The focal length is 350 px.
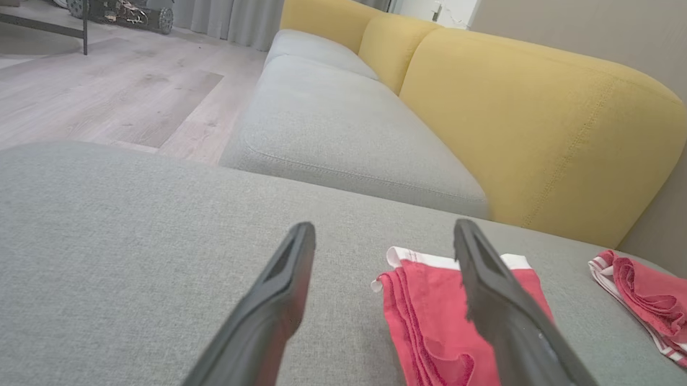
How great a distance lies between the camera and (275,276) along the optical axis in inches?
3.50

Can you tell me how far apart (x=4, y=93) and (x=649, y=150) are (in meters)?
1.92

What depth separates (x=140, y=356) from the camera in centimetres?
21.9

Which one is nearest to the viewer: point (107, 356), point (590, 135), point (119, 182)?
point (107, 356)

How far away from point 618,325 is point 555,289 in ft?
0.25

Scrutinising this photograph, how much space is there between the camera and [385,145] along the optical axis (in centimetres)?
76.1

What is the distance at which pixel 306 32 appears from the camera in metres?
2.77

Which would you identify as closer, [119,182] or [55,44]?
[119,182]

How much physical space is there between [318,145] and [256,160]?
0.12 m

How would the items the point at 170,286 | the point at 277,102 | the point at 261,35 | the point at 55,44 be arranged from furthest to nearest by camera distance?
the point at 261,35
the point at 55,44
the point at 277,102
the point at 170,286

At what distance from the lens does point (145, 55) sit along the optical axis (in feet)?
7.33

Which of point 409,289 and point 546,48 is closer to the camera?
point 409,289

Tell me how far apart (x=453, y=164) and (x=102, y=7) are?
296.2 cm

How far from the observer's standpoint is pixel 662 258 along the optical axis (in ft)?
2.26

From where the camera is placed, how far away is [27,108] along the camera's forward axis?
124.4 centimetres

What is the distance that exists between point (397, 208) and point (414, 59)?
1.27 metres

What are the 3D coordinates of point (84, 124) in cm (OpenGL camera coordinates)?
(-86.3, 23.0, -125.5)

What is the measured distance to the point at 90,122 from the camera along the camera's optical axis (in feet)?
4.20

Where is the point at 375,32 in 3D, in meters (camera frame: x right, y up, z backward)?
(0.214, 1.074, -2.355)

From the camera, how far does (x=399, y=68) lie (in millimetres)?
1727

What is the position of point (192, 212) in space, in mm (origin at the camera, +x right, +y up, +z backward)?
(-146, -19, -359)

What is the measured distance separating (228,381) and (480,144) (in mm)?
950

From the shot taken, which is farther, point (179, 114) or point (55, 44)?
point (55, 44)
